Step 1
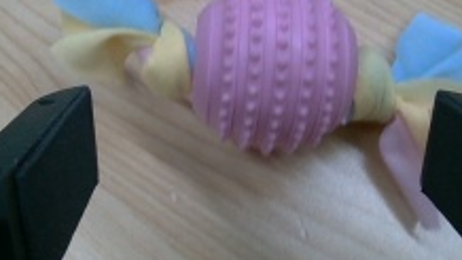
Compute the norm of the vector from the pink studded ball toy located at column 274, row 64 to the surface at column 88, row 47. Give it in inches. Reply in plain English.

The pink studded ball toy located at column 274, row 64 and the surface at column 88, row 47 sit about 2.3 inches from each other.

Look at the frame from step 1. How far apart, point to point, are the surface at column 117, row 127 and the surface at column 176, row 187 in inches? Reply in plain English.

The real-world distance between the surface at column 117, row 127 and the surface at column 176, row 187 is approximately 1.3 inches.

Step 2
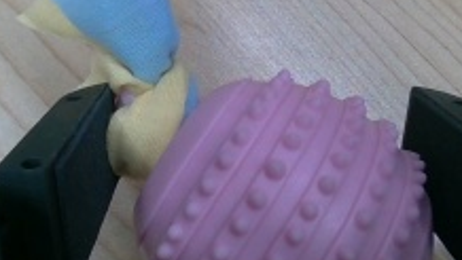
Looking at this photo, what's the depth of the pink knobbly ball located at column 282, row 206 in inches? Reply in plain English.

In this image, the depth of the pink knobbly ball located at column 282, row 206 is roughly 2.5 inches.

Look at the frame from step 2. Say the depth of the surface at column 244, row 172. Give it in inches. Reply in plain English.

From where the picture was taken, the surface at column 244, row 172 is about 2.6 inches away.

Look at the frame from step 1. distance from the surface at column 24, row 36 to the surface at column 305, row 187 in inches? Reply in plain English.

As the crow flies, the surface at column 24, row 36 to the surface at column 305, row 187 is 5.1 inches.

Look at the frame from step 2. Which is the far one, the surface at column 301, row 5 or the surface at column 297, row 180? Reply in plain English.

Comparing the surface at column 301, row 5 with the surface at column 297, row 180, the object at greater depth is the surface at column 301, row 5.

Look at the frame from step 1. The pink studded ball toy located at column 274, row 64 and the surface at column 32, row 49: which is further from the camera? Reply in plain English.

Comparing the pink studded ball toy located at column 274, row 64 with the surface at column 32, row 49, the object at greater depth is the surface at column 32, row 49.

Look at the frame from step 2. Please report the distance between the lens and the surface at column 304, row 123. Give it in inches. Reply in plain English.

The surface at column 304, row 123 sits 2.7 inches from the camera.

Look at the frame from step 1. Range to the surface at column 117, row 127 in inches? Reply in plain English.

The surface at column 117, row 127 has a depth from the camera of 6.9 inches.

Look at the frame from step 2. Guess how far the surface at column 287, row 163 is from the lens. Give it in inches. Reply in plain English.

Measured from the camera, the surface at column 287, row 163 is 2.5 inches away.

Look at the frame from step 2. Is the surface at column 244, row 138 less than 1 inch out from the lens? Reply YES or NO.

NO

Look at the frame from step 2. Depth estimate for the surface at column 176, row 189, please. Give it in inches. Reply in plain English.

Relative to the camera, the surface at column 176, row 189 sits at a depth of 2.7 inches.

